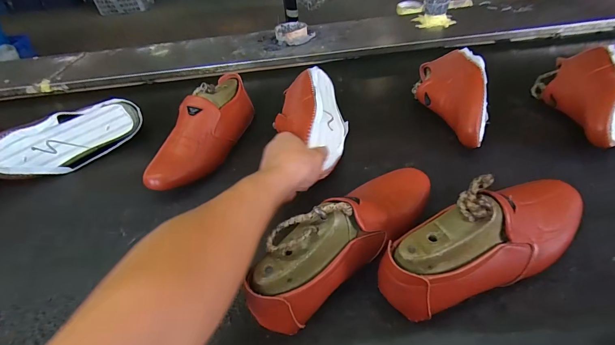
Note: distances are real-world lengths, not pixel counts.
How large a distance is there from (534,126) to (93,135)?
0.780 metres

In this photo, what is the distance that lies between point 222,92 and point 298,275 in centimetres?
39.5

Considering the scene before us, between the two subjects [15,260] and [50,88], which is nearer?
[15,260]

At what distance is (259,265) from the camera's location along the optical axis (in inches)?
12.09

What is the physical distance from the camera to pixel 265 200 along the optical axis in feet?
1.054

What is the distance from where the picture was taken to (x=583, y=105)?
470mm

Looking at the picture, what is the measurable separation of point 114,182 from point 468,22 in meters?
0.934

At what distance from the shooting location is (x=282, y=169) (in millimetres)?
359

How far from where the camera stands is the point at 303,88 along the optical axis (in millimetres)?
573

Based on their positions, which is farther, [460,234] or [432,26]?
[432,26]

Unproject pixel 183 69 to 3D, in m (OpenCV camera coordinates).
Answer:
(-0.304, -0.254, 0.785)

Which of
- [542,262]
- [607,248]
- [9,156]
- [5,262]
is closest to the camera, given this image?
[542,262]

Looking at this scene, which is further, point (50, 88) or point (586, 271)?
point (50, 88)

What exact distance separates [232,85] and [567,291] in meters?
0.574

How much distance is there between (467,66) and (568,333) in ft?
1.369

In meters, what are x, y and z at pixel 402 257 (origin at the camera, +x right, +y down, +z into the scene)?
(0.088, 0.079, 0.296)

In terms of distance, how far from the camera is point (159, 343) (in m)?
0.193

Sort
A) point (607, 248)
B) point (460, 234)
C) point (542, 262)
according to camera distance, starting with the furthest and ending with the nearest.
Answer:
point (607, 248) > point (542, 262) > point (460, 234)

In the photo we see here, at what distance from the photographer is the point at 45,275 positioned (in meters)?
0.426

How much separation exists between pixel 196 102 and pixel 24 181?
0.355 m

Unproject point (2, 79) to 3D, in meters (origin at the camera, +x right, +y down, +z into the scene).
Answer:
(-0.807, -0.246, 0.842)

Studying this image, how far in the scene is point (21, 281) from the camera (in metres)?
0.423

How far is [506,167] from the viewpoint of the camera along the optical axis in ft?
1.553
